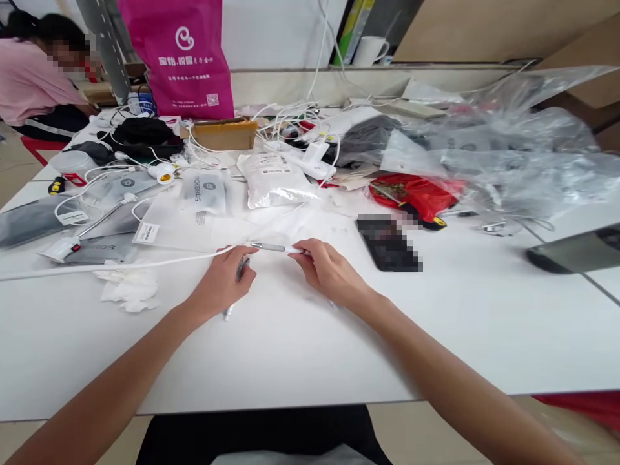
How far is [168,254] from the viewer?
1.101 ft

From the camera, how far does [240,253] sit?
0.314 meters

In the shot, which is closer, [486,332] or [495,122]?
[486,332]

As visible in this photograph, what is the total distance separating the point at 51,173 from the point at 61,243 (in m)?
0.378

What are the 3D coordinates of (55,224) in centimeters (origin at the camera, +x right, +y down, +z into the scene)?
(-52.1, -2.4, 28.4)

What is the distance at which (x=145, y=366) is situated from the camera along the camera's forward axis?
208 millimetres

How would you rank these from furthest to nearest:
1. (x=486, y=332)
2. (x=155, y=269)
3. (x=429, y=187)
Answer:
(x=429, y=187) → (x=486, y=332) → (x=155, y=269)

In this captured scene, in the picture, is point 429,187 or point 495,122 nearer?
point 429,187

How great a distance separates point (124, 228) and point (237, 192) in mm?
276

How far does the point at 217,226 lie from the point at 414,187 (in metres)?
0.457

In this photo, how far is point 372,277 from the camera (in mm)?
452

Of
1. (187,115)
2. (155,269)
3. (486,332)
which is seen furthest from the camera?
(187,115)

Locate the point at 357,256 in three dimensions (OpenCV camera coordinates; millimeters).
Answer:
(88, 66, 463)

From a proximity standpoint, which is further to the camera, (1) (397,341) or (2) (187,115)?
(2) (187,115)

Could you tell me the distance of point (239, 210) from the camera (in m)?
0.452

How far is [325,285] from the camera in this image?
1.013ft

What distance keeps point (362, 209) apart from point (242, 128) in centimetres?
43.8

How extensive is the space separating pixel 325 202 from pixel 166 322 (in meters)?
0.465

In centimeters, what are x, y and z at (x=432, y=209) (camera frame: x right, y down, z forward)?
(23.3, -6.0, 51.1)

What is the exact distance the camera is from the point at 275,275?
372 mm

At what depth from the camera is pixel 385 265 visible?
1.522 feet

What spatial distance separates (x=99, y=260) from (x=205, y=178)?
320mm

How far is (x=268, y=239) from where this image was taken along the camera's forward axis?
41.7cm
